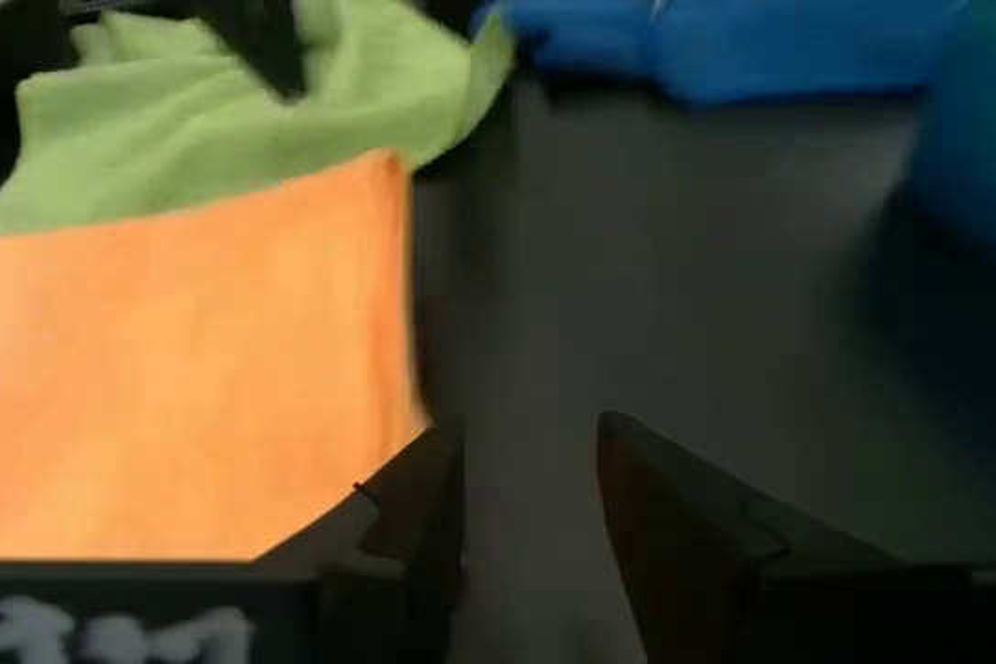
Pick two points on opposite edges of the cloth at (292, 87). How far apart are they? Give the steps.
Actual span ≈ 26.2 cm
Edge pixels: (22, 130), (510, 53)
Apparent span = √((510 − 22)² + (130 − 53)²) = 494 px
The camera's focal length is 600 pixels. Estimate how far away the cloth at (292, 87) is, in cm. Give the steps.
Distance = focal length × actual span / apparent span = 600 × 26.2 / 494 = 31.8 cm
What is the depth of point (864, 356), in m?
0.19
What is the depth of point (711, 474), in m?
0.08
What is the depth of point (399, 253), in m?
0.20
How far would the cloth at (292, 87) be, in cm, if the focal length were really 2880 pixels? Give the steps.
Distance = focal length × actual span / apparent span = 2880 × 26.2 / 494 = 152.7 cm
